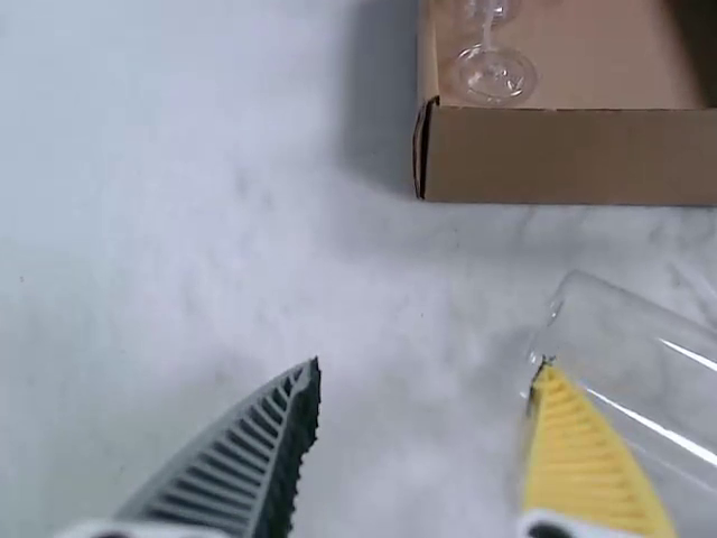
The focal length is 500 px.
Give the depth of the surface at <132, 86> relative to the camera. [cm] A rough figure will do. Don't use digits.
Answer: twenty-six centimetres
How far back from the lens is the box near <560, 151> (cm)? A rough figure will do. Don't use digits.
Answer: eighteen centimetres
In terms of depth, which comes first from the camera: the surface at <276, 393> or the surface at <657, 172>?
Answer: the surface at <276, 393>
